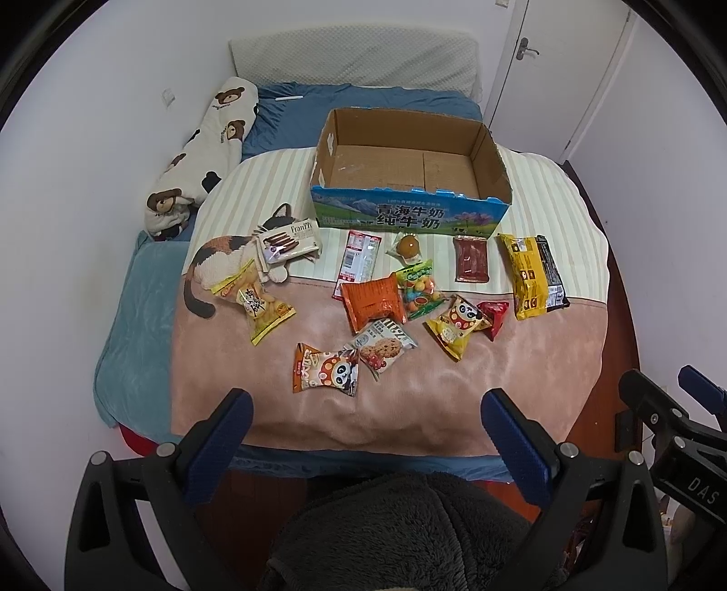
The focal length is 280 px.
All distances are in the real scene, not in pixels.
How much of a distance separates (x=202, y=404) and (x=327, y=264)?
1.115 feet

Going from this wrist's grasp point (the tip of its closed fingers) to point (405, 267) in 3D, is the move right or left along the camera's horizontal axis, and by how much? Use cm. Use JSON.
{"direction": "right", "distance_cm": 7.4}

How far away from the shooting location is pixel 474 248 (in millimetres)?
486

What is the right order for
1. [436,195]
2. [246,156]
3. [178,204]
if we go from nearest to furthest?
[436,195], [178,204], [246,156]

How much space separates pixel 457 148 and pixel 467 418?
1.889 feet

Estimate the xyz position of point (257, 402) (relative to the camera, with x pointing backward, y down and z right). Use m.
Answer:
(-0.422, 0.158, -0.176)

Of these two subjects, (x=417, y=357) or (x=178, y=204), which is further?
(x=178, y=204)

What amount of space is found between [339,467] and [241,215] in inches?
25.22

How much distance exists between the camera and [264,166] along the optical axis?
0.556 metres

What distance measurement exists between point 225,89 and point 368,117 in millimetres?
1296

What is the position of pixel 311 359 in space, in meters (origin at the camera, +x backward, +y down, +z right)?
(-0.424, 0.080, -0.081)

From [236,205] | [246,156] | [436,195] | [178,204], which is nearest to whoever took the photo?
[436,195]

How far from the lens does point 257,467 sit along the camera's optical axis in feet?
2.093

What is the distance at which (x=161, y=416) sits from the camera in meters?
0.647

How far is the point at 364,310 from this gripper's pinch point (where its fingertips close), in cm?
32.9

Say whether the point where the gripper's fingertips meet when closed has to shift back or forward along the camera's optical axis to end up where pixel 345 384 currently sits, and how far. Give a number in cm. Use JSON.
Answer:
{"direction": "forward", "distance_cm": 29.9}

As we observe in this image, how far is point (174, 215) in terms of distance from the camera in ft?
2.900

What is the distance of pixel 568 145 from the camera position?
158.4 cm

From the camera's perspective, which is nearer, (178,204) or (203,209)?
(203,209)

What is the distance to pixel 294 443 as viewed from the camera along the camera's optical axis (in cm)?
44.2

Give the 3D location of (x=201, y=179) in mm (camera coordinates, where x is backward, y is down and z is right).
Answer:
(-911, -524, -659)

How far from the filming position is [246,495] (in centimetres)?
91.2

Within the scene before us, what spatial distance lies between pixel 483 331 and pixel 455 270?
0.121 m

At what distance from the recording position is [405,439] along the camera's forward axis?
44.1 centimetres

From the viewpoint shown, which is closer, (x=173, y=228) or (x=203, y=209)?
(x=203, y=209)

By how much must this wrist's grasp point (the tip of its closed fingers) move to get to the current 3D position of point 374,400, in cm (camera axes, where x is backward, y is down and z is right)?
(-30.3, 11.4, 1.8)

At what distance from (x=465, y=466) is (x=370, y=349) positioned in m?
0.491
